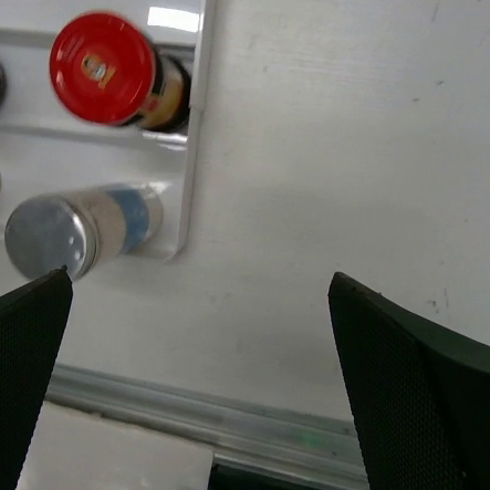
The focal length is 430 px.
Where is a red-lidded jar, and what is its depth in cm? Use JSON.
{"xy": [110, 74], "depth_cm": 25.6}
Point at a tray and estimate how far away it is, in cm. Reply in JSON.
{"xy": [7, 6], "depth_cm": 39.6}
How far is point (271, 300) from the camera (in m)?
0.405
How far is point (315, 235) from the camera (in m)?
0.388
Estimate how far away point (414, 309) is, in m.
0.382
